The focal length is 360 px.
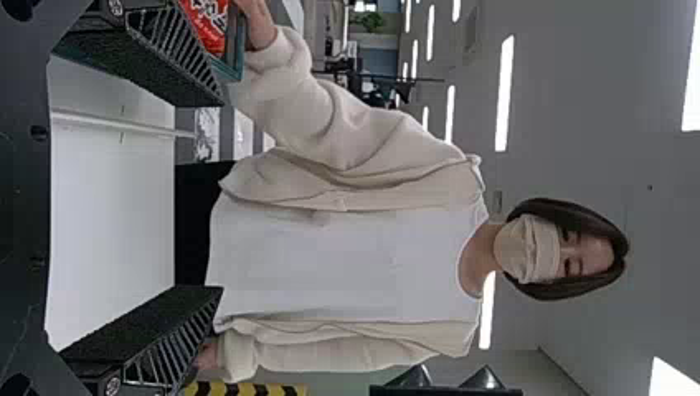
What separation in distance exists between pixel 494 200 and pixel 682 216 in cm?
234.5

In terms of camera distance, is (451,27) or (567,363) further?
(451,27)

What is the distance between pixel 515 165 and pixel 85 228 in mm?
3807

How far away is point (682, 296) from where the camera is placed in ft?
5.816

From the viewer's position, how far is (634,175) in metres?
2.110

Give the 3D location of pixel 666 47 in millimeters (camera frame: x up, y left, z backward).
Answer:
(822, -1734, -1951)

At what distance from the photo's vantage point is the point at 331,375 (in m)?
2.558

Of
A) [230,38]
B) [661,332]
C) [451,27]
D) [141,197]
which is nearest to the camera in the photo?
[230,38]

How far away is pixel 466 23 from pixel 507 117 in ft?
7.865

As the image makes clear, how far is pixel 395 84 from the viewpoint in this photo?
635.8cm

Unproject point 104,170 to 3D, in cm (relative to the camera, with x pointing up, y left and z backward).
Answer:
(3.3, 31.3, -45.3)

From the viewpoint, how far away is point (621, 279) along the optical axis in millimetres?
2158

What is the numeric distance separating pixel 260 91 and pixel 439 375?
2646 millimetres

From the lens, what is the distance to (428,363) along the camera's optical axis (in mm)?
2757

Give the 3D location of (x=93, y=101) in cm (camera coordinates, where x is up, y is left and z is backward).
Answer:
(11.8, 31.8, -43.9)

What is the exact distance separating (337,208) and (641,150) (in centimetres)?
224.8

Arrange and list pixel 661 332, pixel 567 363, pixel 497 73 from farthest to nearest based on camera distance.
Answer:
1. pixel 497 73
2. pixel 567 363
3. pixel 661 332

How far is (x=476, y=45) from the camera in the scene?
5.048 metres

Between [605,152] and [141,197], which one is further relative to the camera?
[605,152]

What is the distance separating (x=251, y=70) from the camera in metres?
0.555

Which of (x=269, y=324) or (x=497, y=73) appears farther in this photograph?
(x=497, y=73)

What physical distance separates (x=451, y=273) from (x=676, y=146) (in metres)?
1.913

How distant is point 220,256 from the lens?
2.236 feet
